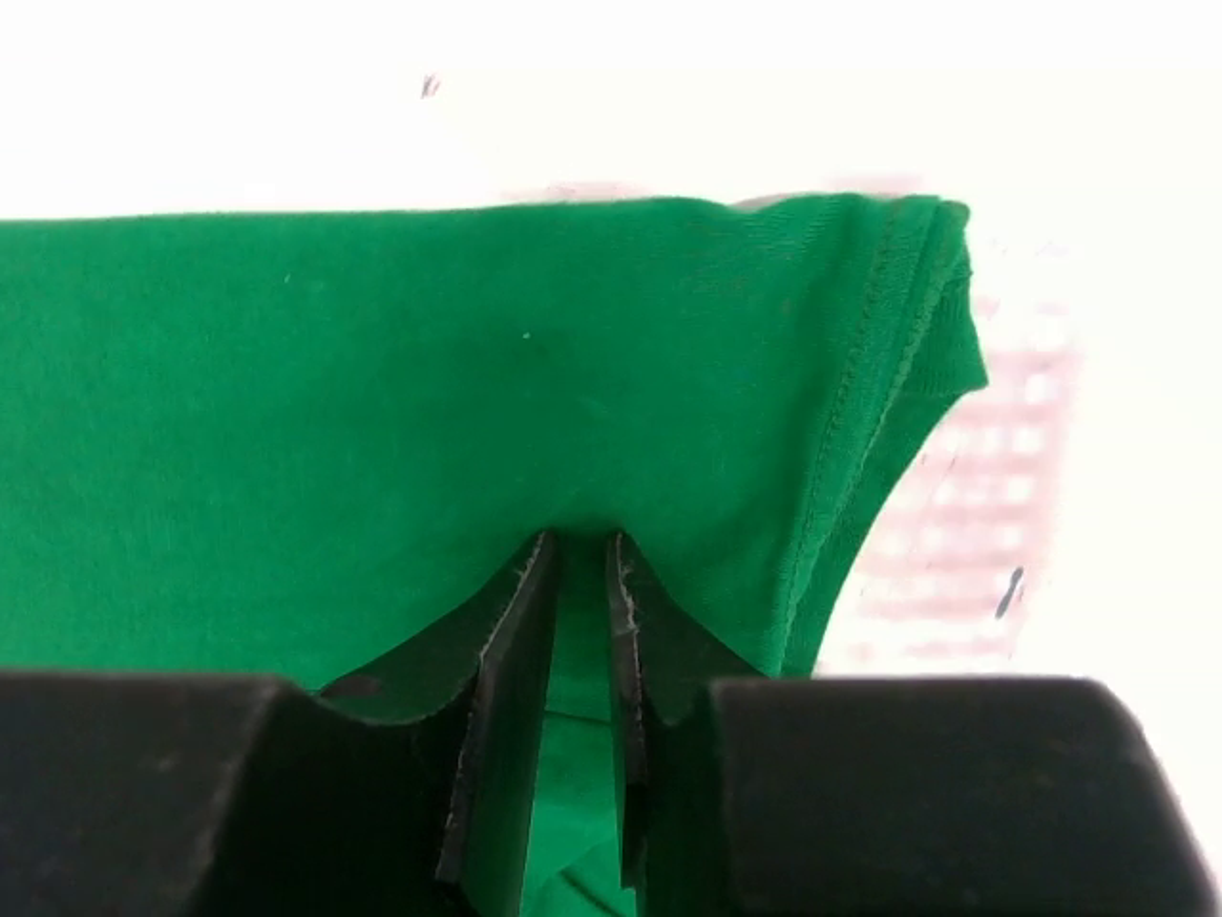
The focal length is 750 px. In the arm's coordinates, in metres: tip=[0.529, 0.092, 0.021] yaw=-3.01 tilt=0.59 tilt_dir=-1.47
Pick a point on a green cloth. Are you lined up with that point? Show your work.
Green cloth: at (287, 428)
Spot straight below the gripper: (580, 547)
Gap right in the picture ≈ -0.055 m
Gap up in the picture ≈ 0.025 m
Picture right, in the arm's axes = (cos(yaw), sin(yaw)) = (cos(-3.01), sin(-3.01)) = (-0.991, -0.131)
Picture up, in the arm's axes = (-sin(yaw), cos(yaw)) = (0.131, -0.991)
Move = gap right × picture right + gap up × picture up = -0.055 × (-0.991, -0.131) + 0.025 × (0.131, -0.991) = (0.058, -0.018) m
Target = tip + move = (0.529, 0.092) + (0.058, -0.018) = (0.587, 0.074) m
Length of the move = √(0.058² + (-0.018)²) = 0.061 m
Lined up (within 0.02 m)? 0.061 ≥ 0.02, so no
